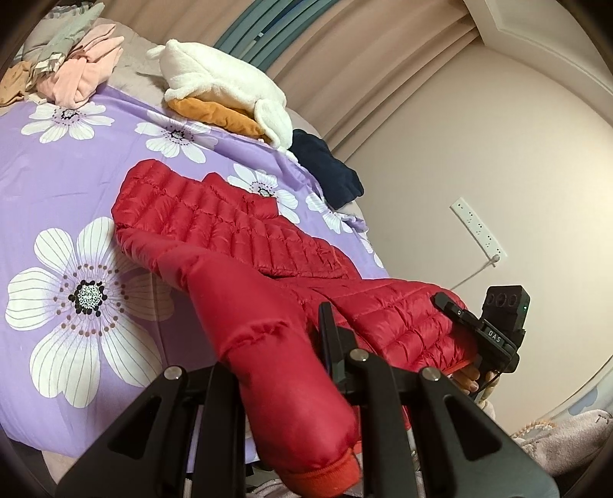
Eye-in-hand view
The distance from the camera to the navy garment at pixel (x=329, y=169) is 31.7in.
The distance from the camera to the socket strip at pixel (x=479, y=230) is 37.8in.
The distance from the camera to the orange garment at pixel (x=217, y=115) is 21.2in.
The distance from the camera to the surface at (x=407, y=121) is 56.5in.
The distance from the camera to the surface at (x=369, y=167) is 62.9in.
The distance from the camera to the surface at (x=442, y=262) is 42.0in.
